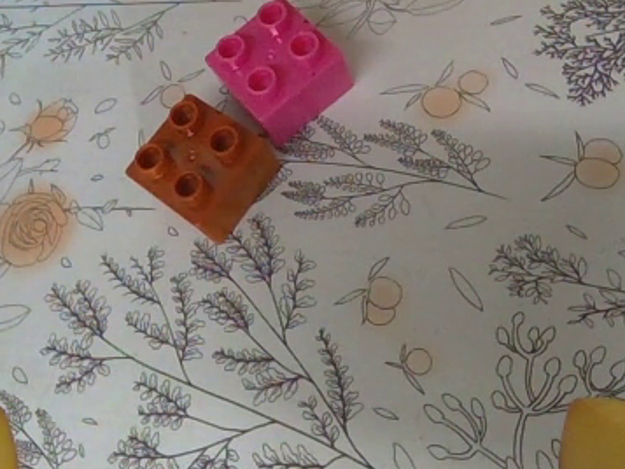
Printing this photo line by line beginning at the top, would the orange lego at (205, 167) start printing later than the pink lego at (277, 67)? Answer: yes
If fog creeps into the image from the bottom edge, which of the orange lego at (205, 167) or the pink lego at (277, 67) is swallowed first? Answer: the orange lego
